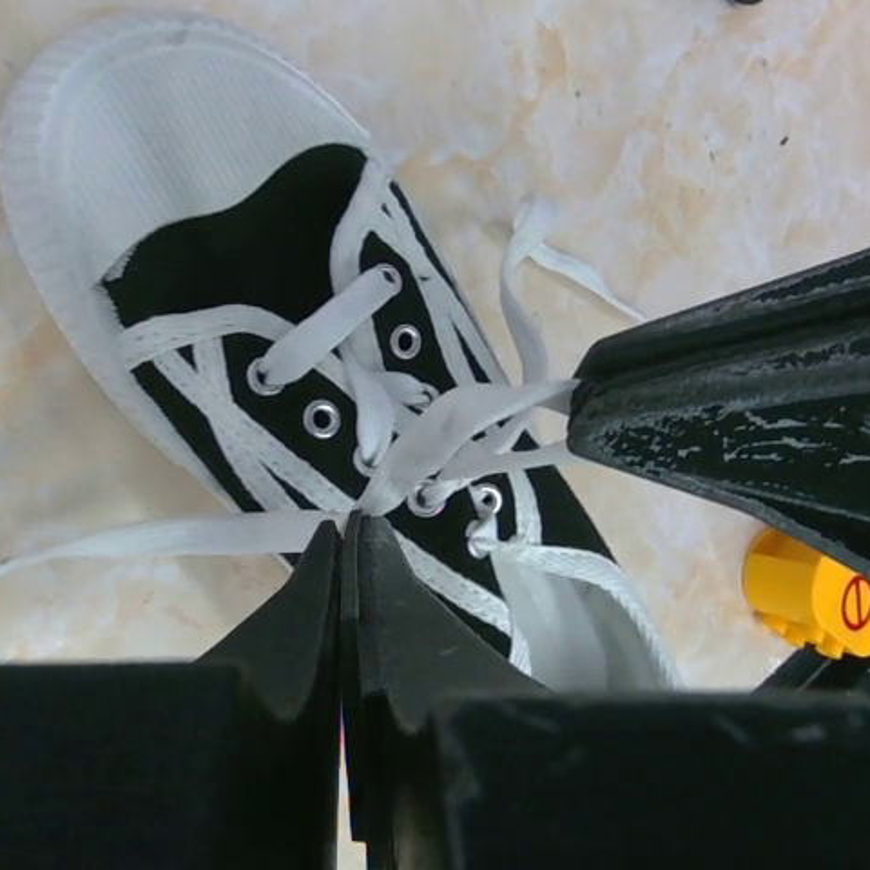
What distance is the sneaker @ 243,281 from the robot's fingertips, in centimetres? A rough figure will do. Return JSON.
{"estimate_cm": 7}
